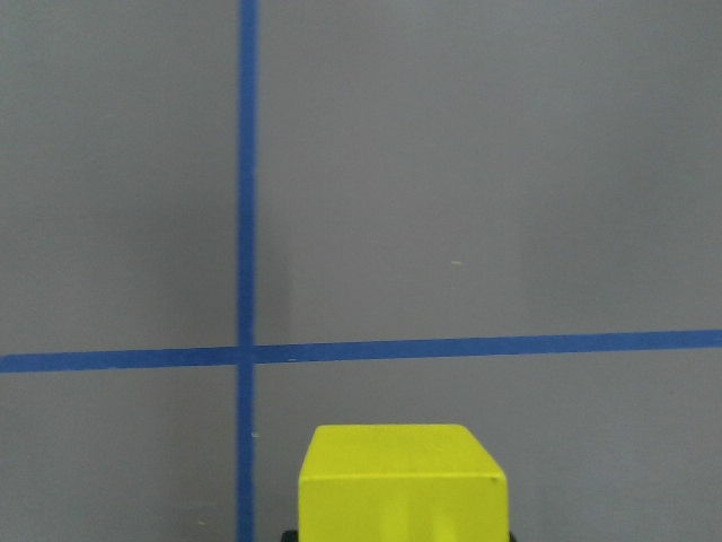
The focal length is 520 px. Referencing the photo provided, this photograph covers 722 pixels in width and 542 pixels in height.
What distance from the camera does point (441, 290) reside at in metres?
0.286

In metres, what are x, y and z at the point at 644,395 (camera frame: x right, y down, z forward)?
(0.158, 0.068, 0.290)

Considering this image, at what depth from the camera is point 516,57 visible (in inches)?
11.18

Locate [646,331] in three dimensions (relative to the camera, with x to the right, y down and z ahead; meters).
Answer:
(0.158, 0.032, 0.290)

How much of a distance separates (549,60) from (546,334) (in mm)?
150

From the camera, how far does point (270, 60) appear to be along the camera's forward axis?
281 millimetres

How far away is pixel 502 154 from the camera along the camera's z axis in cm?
28.5

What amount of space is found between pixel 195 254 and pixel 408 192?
120mm

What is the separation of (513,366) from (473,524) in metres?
0.161

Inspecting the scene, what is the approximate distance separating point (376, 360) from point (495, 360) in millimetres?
66

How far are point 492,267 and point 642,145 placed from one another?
0.106 m

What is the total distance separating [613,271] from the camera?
288 mm

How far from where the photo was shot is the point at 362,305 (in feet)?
0.935

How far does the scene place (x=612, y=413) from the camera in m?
0.290

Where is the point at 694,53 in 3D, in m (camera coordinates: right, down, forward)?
(0.183, -0.121, 0.286)

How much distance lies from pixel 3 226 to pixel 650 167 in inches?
13.87

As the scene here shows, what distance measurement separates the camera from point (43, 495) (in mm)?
281

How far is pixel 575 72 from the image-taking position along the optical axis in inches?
11.22
